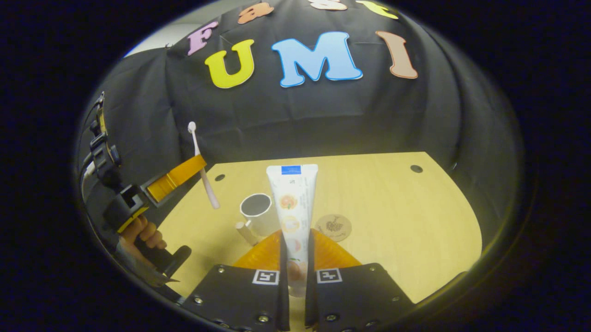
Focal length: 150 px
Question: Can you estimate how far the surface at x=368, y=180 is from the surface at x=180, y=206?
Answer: 756 mm.

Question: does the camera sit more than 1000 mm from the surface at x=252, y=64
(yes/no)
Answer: No.

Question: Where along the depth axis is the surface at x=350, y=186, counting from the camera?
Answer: 464 mm.

